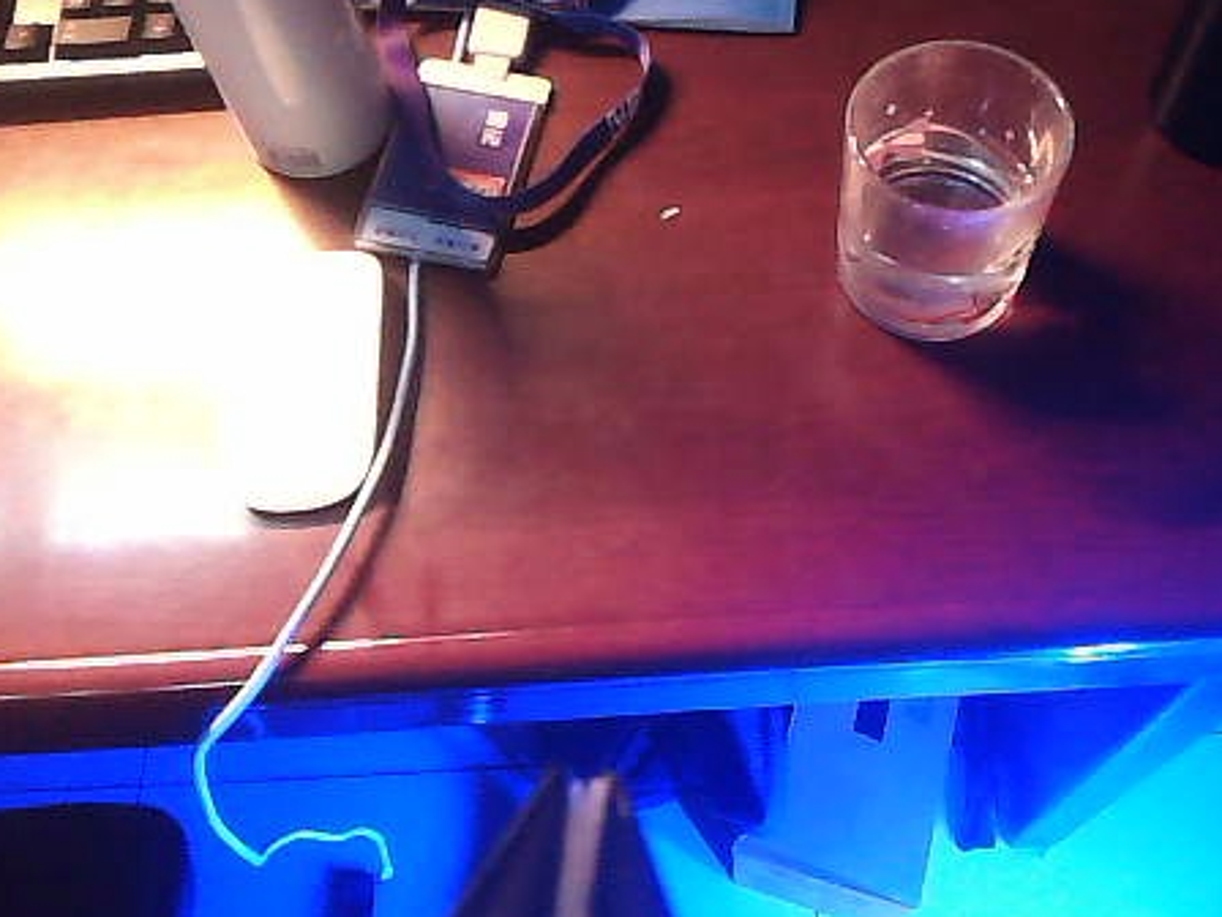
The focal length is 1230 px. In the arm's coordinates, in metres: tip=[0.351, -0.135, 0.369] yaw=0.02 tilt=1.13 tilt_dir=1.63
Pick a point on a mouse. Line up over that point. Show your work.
Mouse: at (320, 380)
Spot straight below the gripper: below the picture
Offset right in the picture ≈ -0.166 m
Offset up in the picture ≈ 0.227 m
Picture right, in the arm's axes = (cos(yaw), sin(yaw)) = (cos(0.02), sin(0.02)) = (1.000, 0.020)
Picture up, in the arm's axes = (-sin(yaw), cos(yaw)) = (-0.020, 1.000)
Move = offset right * picture right + offset up * picture up = -0.166 * (1.000, 0.020) + 0.227 * (-0.020, 1.000) = (-0.171, 0.224) m
New position = tip + move = (0.351, -0.135) + (-0.171, 0.224) = (0.180, 0.089) m
Length of the move = sqrt((-0.171)^2 + 0.224^2) = 0.282 m
Lined up before moving (within 0.02 m)? 0.282 >= 0.02, so no
